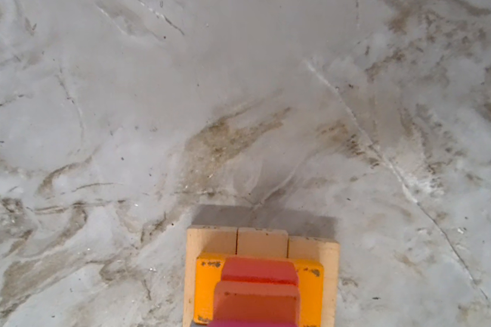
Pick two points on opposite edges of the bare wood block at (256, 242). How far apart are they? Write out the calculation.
Real size ≈ 2.3 cm
Edge pixels: (238, 241), (287, 245)
Size in the image = sqrt((287 - 238)^2 + (245 - 241)^2) = 49 px
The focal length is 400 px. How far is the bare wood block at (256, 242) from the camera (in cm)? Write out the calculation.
Distance from the camera = focal length * real size / size in the image = 400 * 2.3 / 49 = 18.8 cm
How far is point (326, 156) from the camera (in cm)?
20.5
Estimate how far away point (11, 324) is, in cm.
21.7
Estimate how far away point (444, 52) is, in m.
0.20
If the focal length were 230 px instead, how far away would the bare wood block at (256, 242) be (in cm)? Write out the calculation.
Distance from the camera = focal length * real size / size in the image = 230 * 2.3 / 49 = 10.8 cm
